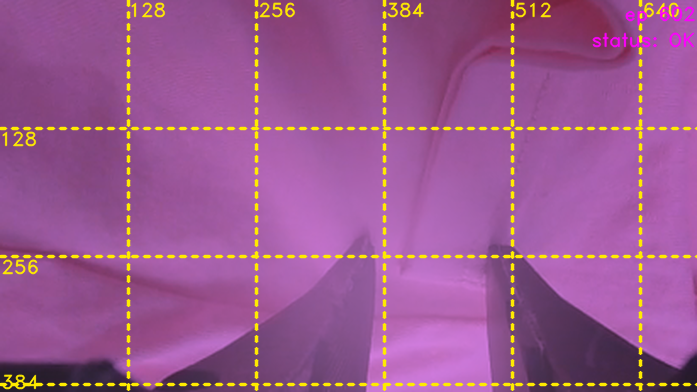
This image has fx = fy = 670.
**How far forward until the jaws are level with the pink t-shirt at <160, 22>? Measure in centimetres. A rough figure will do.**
approximately 1 cm

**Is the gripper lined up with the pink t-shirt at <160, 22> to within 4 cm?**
no

